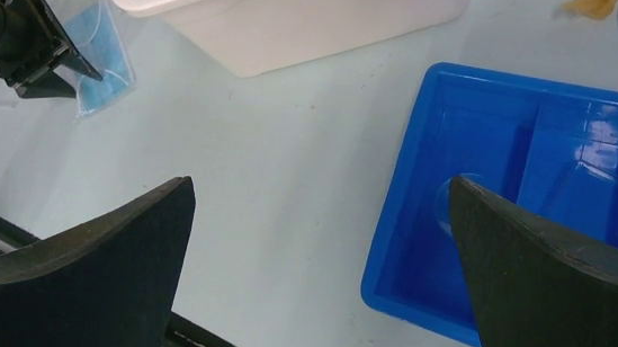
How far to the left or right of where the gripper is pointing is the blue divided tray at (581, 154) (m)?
0.223m to the right, approximately.

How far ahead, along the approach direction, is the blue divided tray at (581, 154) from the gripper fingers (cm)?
The blue divided tray at (581, 154): 14.2cm.

